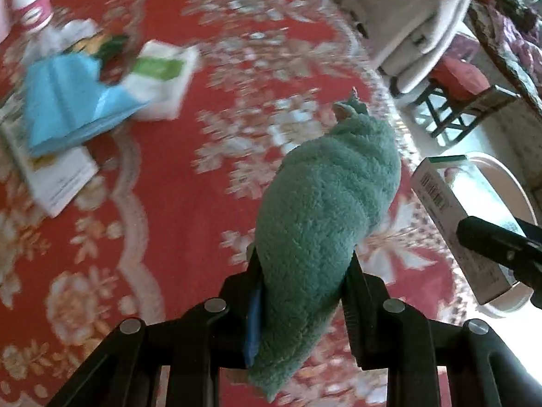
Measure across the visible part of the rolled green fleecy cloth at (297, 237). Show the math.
True size ≈ 3.7 cm
Opposite edges: (257, 217), (349, 265)
Apparent size = √((349 - 257)² + (265 - 217)²) = 104 px
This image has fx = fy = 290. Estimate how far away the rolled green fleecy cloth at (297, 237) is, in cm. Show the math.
Distance = focal length × true size / apparent size = 290 × 3.7 / 104 = 10.3 cm
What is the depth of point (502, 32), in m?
1.657
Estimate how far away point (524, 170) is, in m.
1.707
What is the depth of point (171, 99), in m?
0.197
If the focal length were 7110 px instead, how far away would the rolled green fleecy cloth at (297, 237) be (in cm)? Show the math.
Distance = focal length × true size / apparent size = 7110 × 3.7 / 104 = 253.0 cm
